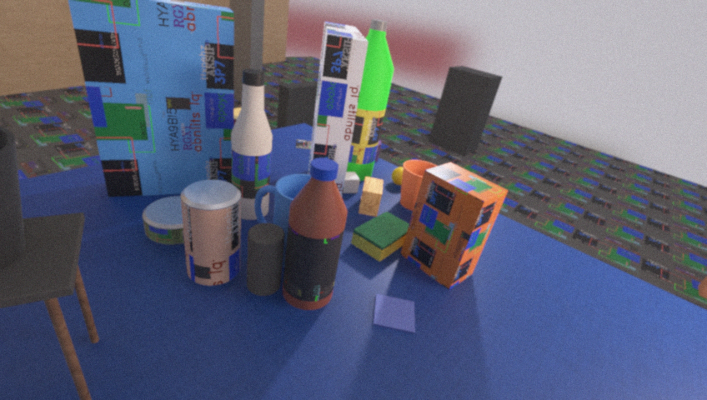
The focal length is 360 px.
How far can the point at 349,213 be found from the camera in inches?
26.05

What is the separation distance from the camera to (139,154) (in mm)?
569

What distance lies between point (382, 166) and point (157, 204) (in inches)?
19.69

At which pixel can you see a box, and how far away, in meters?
(338,95), 0.515 meters

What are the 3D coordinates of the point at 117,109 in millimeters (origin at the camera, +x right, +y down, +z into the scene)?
(-344, -132, 525)

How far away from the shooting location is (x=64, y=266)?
0.256 meters

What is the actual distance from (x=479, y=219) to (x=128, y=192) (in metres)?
0.548

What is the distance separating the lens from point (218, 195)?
0.419m

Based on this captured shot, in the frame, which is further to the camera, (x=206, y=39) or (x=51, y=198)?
(x=51, y=198)

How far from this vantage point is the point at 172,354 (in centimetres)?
37.2

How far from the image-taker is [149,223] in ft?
1.627

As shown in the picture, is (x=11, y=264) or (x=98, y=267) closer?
(x=11, y=264)

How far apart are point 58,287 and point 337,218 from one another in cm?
24.0

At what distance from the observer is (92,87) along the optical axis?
1.641 feet

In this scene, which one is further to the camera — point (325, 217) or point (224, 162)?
point (224, 162)

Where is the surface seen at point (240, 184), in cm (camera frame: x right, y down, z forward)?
(-17.6, -2.4, 56.4)

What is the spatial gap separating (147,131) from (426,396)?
53.2 cm

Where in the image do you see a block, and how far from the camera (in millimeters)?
[371,197], 649 millimeters

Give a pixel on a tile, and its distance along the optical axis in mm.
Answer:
[394, 314], 463 mm

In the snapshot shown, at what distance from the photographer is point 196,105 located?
1.847 feet
